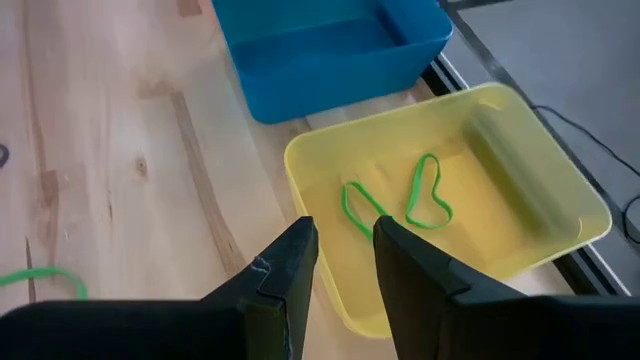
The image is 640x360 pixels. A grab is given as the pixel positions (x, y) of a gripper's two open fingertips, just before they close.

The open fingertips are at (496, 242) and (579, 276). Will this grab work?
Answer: No

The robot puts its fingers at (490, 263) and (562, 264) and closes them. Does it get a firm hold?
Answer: No

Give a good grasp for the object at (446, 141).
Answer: [[501, 230], [554, 300]]

